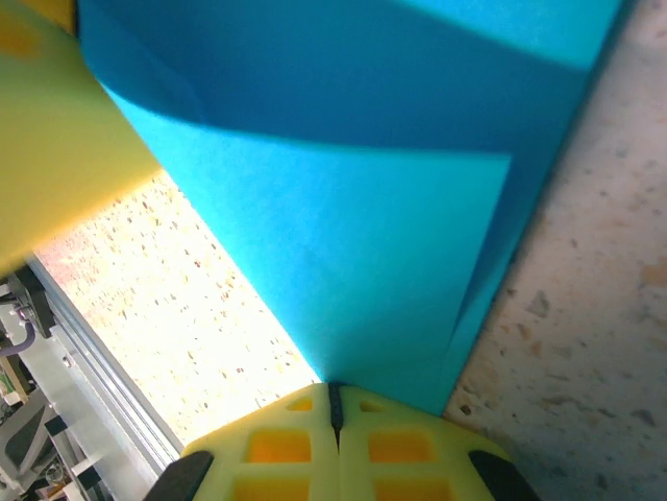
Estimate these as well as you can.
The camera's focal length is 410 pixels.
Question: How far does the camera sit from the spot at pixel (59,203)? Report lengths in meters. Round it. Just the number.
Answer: 0.06

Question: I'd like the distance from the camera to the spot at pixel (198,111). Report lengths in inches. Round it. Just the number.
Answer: 3

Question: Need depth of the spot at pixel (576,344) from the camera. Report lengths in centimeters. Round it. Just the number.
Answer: 5

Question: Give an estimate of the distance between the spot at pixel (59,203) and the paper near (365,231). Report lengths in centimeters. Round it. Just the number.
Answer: 5

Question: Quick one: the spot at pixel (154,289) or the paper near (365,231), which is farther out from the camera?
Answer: spot at pixel (154,289)

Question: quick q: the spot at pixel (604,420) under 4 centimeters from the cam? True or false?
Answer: false

